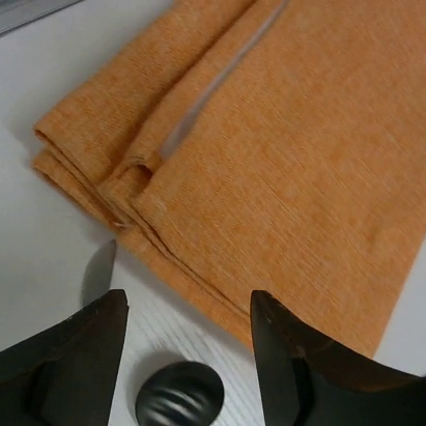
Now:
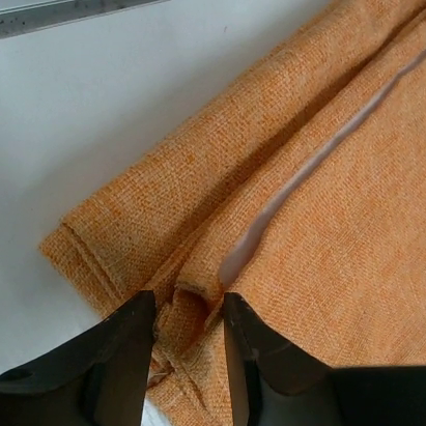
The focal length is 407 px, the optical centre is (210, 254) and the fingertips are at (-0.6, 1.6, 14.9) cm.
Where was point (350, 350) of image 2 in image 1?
[315, 223]
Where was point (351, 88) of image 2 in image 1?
[244, 17]
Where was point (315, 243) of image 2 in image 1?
[250, 136]
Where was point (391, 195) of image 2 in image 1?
[315, 94]
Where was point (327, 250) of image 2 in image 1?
[264, 142]
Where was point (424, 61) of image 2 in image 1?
out of view
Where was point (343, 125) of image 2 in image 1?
[244, 44]
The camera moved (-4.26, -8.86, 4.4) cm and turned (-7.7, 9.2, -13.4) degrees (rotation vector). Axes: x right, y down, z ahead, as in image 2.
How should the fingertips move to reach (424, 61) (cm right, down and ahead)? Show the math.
Match in image 1: out of view, so can't triangulate
Estimated depth ~ 21.4 cm
Right of the camera ~ 11.4 cm
Down from the camera ~ -10.3 cm
Offset = (right, down, depth) - fingertips = (11.4, -10.3, 21.4) - (-0.6, 1.6, 14.9) = (12.0, -11.9, 6.5) cm
Is that point where the fingertips would close? no
